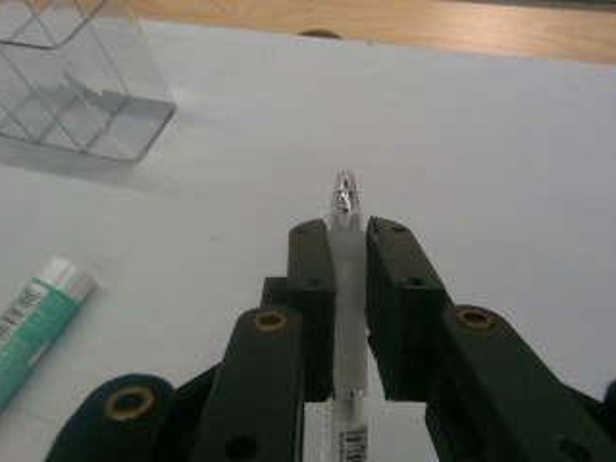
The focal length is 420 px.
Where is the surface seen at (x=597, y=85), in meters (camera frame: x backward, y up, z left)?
(-0.267, 0.094, -0.187)

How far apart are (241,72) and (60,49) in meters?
0.13

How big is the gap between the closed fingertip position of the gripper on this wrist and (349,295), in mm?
15

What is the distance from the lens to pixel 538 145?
0.25 metres

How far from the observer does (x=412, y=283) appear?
7.9 centimetres

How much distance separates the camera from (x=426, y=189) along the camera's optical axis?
23.7 cm

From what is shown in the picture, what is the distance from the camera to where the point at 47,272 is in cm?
20.2

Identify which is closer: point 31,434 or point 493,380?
point 493,380

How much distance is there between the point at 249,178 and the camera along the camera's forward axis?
0.25 metres

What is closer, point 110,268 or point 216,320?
point 216,320

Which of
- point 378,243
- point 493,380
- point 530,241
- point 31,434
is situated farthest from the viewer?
point 530,241

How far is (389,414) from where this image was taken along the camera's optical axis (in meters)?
0.18

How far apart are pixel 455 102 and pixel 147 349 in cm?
23.4

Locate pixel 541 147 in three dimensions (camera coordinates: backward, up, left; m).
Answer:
(-0.245, 0.049, -0.138)

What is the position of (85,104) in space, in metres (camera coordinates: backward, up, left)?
(-0.227, 0.069, 0.122)

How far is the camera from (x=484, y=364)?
6.0 cm

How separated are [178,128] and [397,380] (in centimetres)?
25.0

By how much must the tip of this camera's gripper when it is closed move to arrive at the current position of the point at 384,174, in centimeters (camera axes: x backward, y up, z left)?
(-13.3, 4.2, -3.6)

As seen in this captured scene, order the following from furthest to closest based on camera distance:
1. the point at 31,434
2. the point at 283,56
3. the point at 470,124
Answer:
the point at 283,56, the point at 470,124, the point at 31,434

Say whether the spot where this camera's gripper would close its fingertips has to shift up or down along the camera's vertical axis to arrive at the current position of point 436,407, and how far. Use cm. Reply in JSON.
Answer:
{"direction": "down", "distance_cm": 2.3}

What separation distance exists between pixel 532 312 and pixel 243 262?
0.470 feet

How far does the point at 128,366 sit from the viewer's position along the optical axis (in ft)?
0.65

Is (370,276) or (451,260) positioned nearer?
(370,276)

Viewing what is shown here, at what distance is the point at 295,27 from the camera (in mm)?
367

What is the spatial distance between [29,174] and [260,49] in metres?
0.19

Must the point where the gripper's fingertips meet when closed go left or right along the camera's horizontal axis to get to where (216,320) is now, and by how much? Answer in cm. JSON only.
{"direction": "left", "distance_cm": 5.4}

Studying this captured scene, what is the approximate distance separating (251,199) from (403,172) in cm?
9.0
